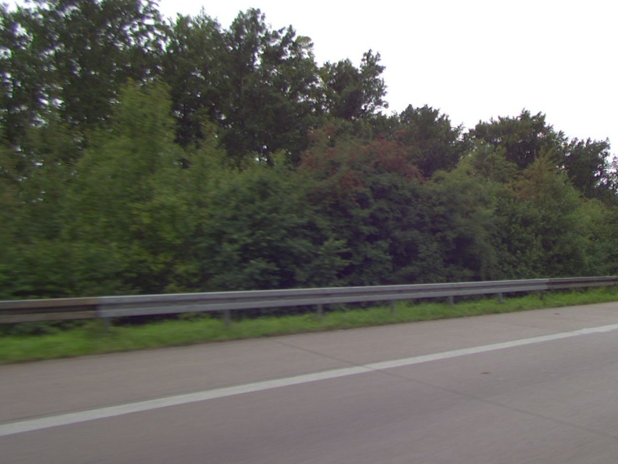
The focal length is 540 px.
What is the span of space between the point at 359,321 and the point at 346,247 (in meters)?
5.98

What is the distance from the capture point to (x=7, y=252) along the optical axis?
36.3 feet

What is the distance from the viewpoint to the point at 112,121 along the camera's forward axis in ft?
49.6

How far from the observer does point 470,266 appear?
61.0ft

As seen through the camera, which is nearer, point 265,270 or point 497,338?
point 497,338

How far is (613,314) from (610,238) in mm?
14246

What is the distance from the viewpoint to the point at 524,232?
64.3 feet

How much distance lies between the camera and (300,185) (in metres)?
14.4

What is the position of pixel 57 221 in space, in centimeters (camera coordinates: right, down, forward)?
(-587, -22, 1369)

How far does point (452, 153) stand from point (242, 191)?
4000 centimetres

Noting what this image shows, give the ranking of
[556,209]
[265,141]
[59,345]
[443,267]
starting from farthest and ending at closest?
[265,141] > [556,209] > [443,267] > [59,345]

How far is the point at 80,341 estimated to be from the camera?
8.42 m

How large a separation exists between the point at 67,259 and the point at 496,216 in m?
13.6

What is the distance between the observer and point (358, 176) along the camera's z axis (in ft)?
53.2

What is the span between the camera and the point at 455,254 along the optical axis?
18.2 metres

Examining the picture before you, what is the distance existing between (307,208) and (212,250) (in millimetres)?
2896

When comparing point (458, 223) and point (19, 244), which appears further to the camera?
point (458, 223)

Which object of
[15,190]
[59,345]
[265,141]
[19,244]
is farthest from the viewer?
[265,141]

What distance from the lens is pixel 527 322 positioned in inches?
429

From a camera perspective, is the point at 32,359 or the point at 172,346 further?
the point at 172,346

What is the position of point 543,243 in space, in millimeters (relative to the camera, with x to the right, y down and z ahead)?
(9164, 410, 19947)

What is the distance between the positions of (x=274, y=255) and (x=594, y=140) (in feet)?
218

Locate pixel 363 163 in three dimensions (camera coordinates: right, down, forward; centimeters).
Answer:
(173, -204, 1663)
